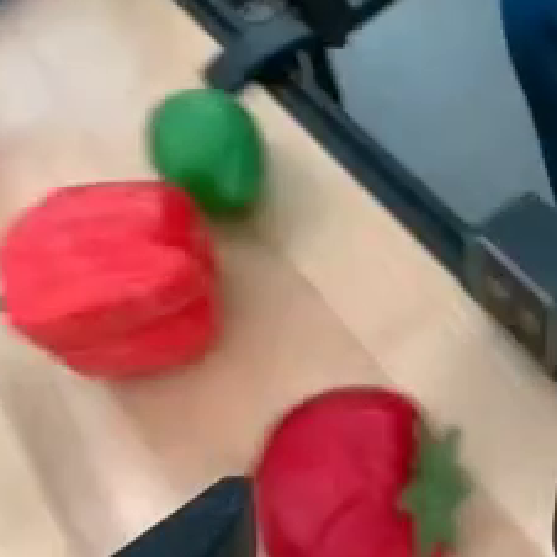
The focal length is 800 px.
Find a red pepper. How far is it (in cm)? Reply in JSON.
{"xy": [107, 277], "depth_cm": 29.2}
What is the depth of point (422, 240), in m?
0.330
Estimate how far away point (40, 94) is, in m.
0.449
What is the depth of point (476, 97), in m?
1.334
